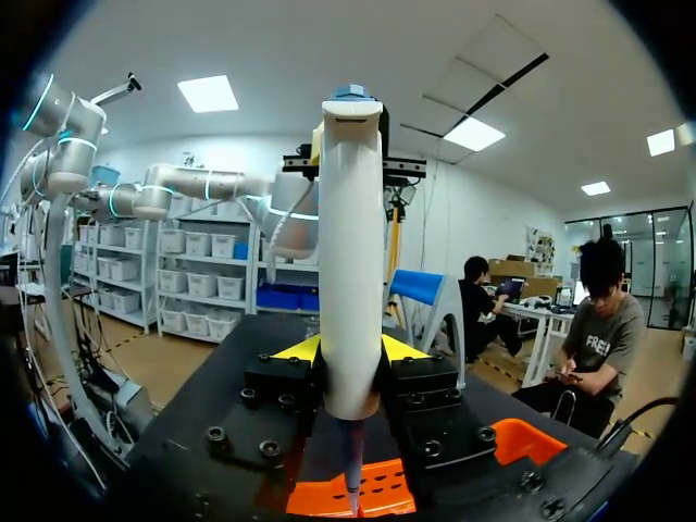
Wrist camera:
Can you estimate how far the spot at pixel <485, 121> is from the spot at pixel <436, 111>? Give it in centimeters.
58.2 centimeters.
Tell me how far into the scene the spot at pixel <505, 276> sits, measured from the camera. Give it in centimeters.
286.5 centimeters.
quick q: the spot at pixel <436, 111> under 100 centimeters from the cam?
Nope.
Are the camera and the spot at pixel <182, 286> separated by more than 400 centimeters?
Nope.
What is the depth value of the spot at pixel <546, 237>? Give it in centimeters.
356.0 centimeters.
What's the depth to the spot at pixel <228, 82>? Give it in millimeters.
1480 millimeters.
